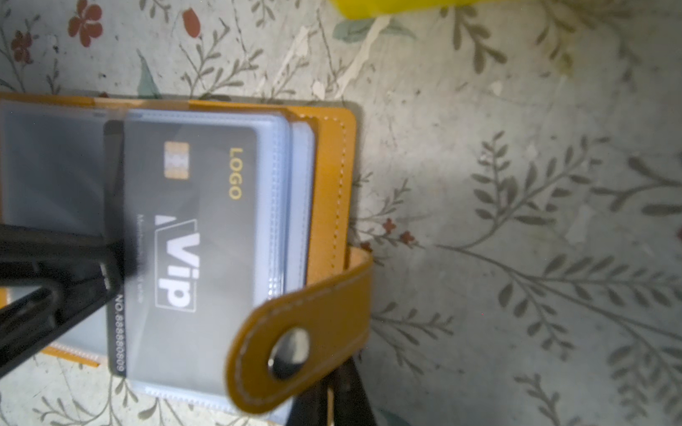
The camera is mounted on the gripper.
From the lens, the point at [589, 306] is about 8 centimeters away.
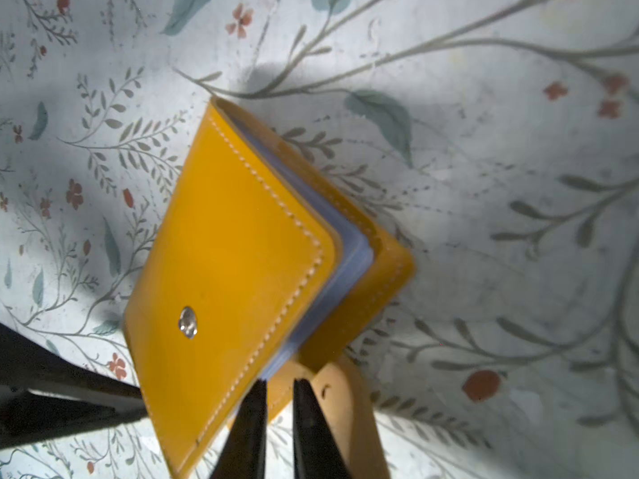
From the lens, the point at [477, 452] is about 10 centimeters away.
